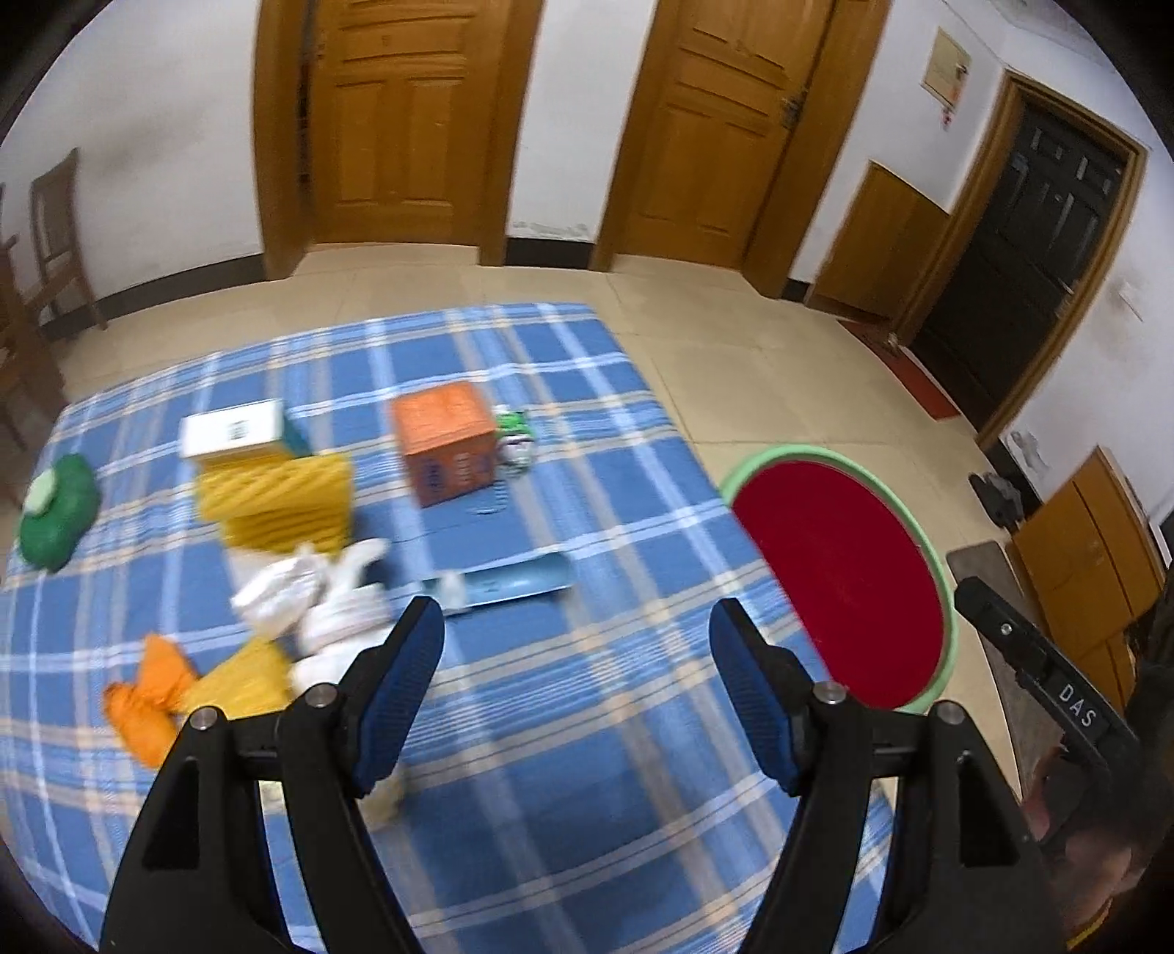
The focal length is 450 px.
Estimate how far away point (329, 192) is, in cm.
139.9
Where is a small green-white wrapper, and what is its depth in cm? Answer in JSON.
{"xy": [514, 441], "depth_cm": 25.8}
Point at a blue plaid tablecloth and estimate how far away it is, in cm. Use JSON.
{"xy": [558, 771], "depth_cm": 16.5}
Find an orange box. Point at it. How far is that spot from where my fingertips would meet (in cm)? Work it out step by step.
Where the fingertips would meet: at (581, 603), depth ≈ 13.1 cm
Orange box: at (445, 441), depth ≈ 21.1 cm
Forward = object depth - fingertip depth = 21.1 - 13.1 = 8.0 cm
Right of the fingertips ≈ -6.6 cm
Down from the fingertips ≈ -5.6 cm
Total distance = √(forward² + right² + down²) = √(8.0² + (-6.6)² + (-5.6)²) = 11.8 cm
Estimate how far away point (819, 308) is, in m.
2.053
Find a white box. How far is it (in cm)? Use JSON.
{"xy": [232, 430], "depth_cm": 14.2}
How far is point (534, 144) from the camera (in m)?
1.243
